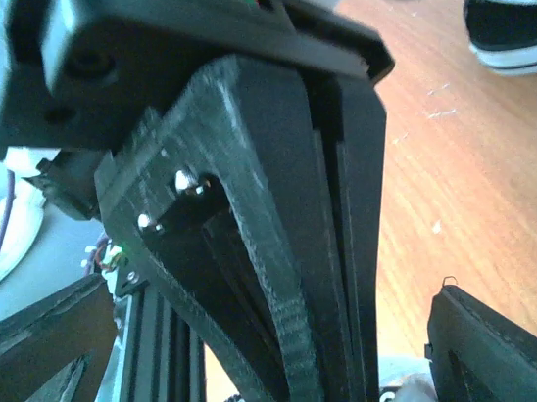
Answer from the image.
Forward gap along the gripper's pointing direction between gripper tips and the black sneaker, in millimetres? Just the number.
210
is the gripper right of the black sneaker
No.
Please tell me how far I should go up or down in the gripper's own frame to center on the black sneaker. Measure in millimetres.
41 up
